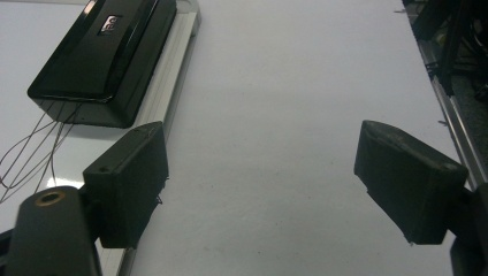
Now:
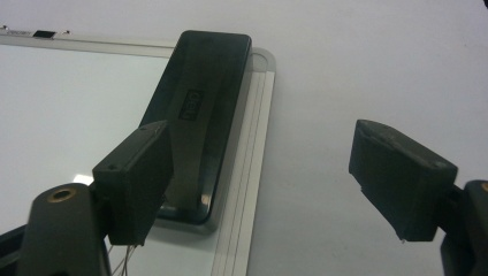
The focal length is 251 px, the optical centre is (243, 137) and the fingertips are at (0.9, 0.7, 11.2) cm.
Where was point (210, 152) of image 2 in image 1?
[120, 56]
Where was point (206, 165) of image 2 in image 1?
[115, 63]
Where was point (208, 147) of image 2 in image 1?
[119, 53]
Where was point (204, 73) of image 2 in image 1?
[123, 3]
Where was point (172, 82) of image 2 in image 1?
[95, 8]
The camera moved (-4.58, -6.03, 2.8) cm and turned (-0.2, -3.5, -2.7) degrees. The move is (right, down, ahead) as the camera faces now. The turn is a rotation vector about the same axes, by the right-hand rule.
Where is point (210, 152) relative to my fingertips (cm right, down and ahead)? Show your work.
Match in image 1: (120, 56)
Lens distortion: small
With the camera's turn undone = (120, 56) rotated by (0.2, 3.5, 2.7) degrees = (142, 52)
Shift in y = 52 - 152 = -100 px
Pixels from centre = 52 - 137 = -85 px
Depth = (focal length * move down - pixels from centre * move ahead) / shift = (251 * (-6.03) - (-85) * 2.8) / (-100) = (-1513.53 - (-238)) / (-100) = -1275.53 / (-100) = 12.8 cm
Right of the camera = (x - centre x) * depth / focal length = (210 - 243) * 12.8 / 251 = -1.7 cm
Down from the camera = (y - centre y) * depth / focal length = (152 - 137) * 12.8 / 251 = 0.8 cm
Offset = (right, down, depth) - fingertips = (-1.7, 0.8, 12.8) - (0.9, 0.7, 11.2) = (-2.6, 0.1, 1.6) cm
Between the fingers? maybe
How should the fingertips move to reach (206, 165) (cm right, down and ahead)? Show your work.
Match in image 1: (115, 63)
Lens distortion: small
With the camera's turn undone = (115, 63) rotated by (0.2, 3.5, 2.7) degrees = (137, 59)
Shift in y = 59 - 165 = -106 px
Pixels from centre = 59 - 137 = -78 px
Depth = (focal length * move down - pixels from centre * move ahead) / shift = (251 * (-6.03) - (-78) * 2.8) / (-106) = (-1513.53 - (-218.4)) / (-106) = -1295.13 / (-106) = 12.2 cm
Right of the camera = (x - centre x) * depth / focal length = (206 - 243) * 12.2 / 251 = -1.8 cm
Down from the camera = (y - centre y) * depth / focal length = (165 - 137) * 12.2 / 251 = 1.4 cm
Offset = (right, down, depth) - fingertips = (-1.8, 1.4, 12.2) - (0.9, 0.7, 11.2) = (-2.7, 0.7, 1.0) cm
Between the fingers? maybe
